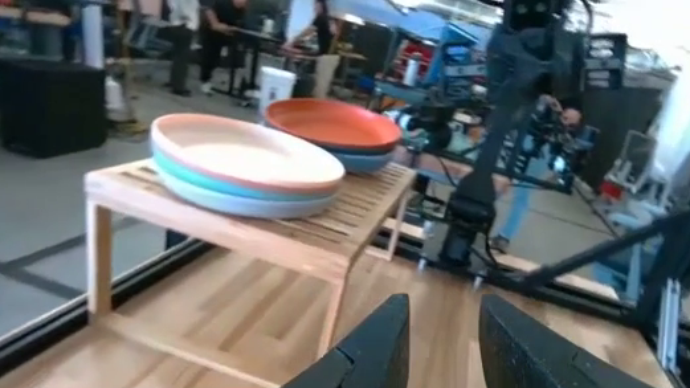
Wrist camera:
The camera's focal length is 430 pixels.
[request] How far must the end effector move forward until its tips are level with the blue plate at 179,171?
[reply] 26.2 centimetres
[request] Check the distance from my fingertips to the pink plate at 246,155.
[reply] 41.3 centimetres
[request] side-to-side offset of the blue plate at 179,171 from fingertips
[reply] left by 20.7 centimetres
